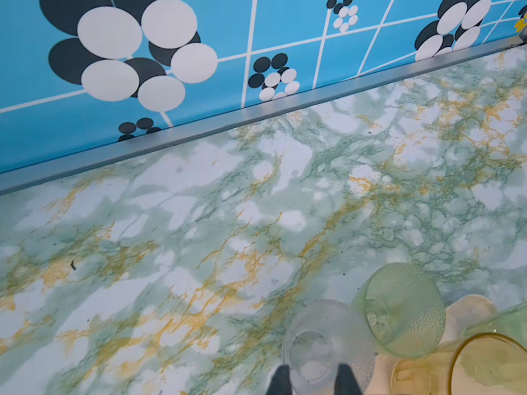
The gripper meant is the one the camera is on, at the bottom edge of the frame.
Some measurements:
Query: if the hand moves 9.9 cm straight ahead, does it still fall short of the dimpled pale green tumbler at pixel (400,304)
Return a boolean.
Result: True
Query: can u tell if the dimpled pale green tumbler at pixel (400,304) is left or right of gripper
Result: right
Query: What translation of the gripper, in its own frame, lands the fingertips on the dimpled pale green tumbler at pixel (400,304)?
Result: Right: 8.6 cm / down: 13.1 cm / forward: 16.5 cm
